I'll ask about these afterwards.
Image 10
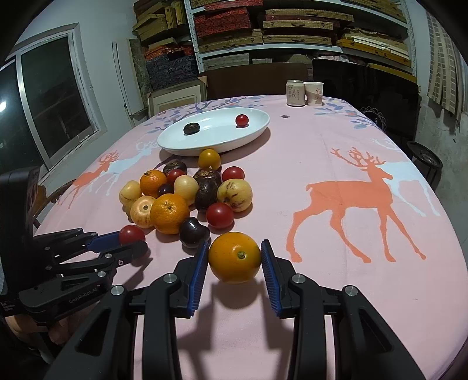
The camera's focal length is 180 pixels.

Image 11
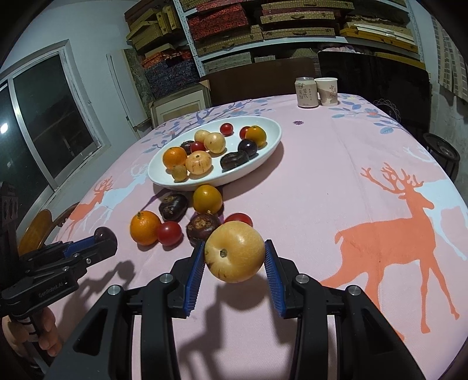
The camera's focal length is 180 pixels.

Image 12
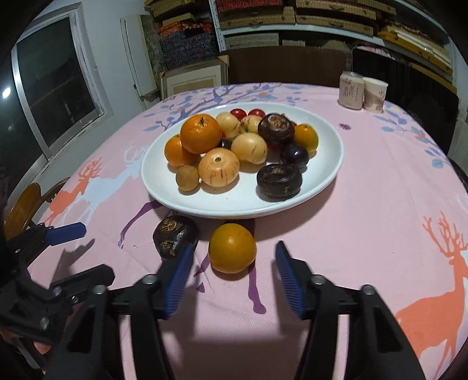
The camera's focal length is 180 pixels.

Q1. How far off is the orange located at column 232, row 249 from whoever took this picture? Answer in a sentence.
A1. It's 12.1 centimetres away.

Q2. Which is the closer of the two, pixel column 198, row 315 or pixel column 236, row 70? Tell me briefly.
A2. Pixel column 198, row 315.

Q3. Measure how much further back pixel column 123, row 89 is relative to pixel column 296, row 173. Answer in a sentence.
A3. Pixel column 123, row 89 is 87.5 centimetres farther back.

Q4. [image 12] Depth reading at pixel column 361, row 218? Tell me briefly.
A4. Roughly 14.8 centimetres.

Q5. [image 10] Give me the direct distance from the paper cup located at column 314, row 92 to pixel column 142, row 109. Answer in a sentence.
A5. That's roughly 165.4 centimetres.

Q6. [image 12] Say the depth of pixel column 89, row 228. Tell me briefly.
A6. Looks like 19.2 centimetres.

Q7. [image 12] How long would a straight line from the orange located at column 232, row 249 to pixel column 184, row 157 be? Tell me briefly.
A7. Around 13.4 centimetres, point to point.

